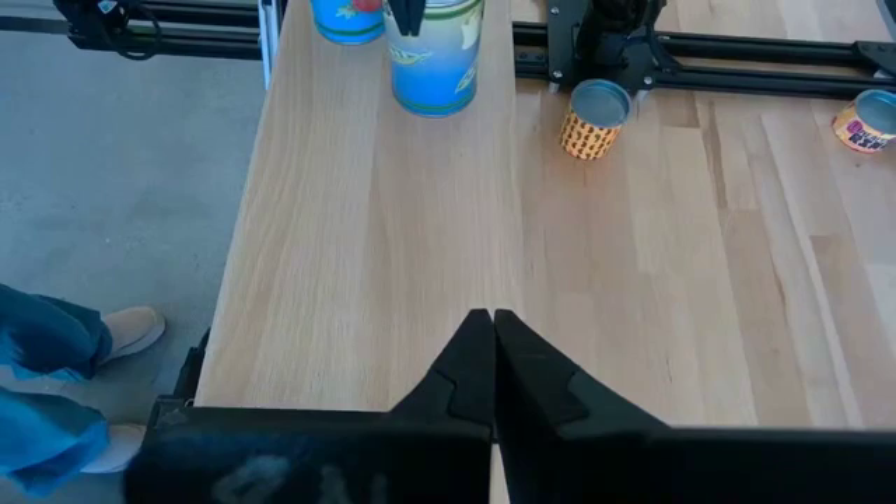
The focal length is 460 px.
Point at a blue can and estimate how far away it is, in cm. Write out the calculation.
Location: (434, 56)
Edge pixels: (391, 58), (476, 58)
Span in the image = 476 - 391 = 85 px
Real span ≈ 5.9 cm
Depth = focal length · real span / span in the image = 460 · 5.9 / 85 = 31.9 cm
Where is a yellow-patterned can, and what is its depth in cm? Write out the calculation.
Location: (865, 119)
Edge pixels: (864, 93), (864, 151)
Span in the image = 151 - 93 = 58 px
Real span ≈ 6.7 cm
Depth = focal length · real span / span in the image = 460 · 6.7 / 58 = 53.1 cm
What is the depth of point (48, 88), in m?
1.541
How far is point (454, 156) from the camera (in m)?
0.335
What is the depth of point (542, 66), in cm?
55.0
